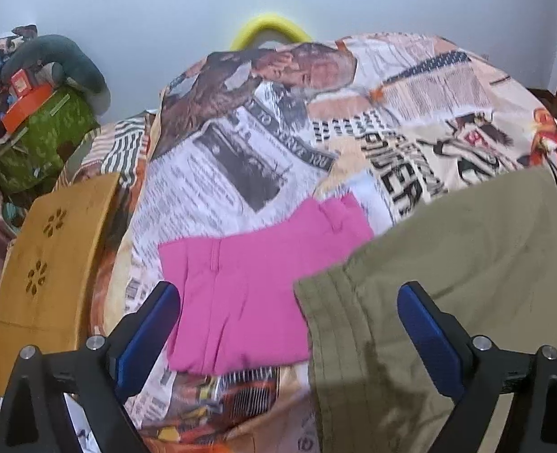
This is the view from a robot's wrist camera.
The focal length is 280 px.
Which lies at the greater depth: the surface at 153,174 or the surface at 255,312? Answer: surface at 153,174
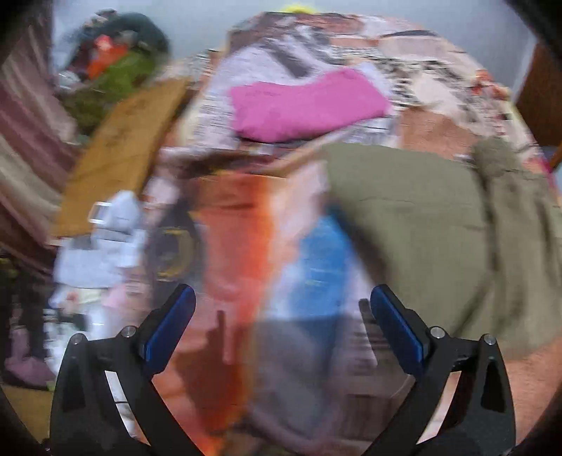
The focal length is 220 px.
Which lies at the greater depth: the surface at 160,180 or the surface at 272,53? Answer: surface at 272,53
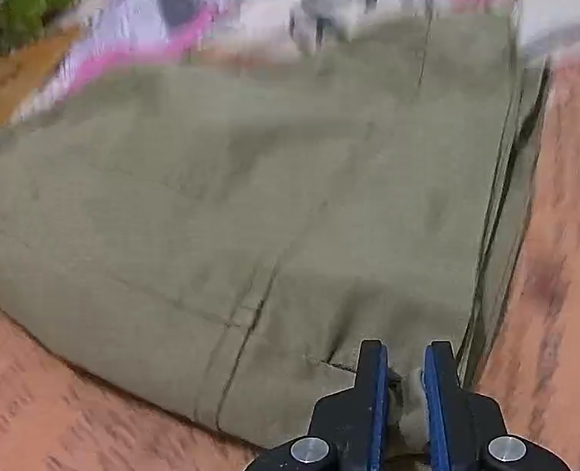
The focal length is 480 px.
Which lies at the greater depth: the surface at 202,448 or the surface at 191,192? Answer: surface at 191,192
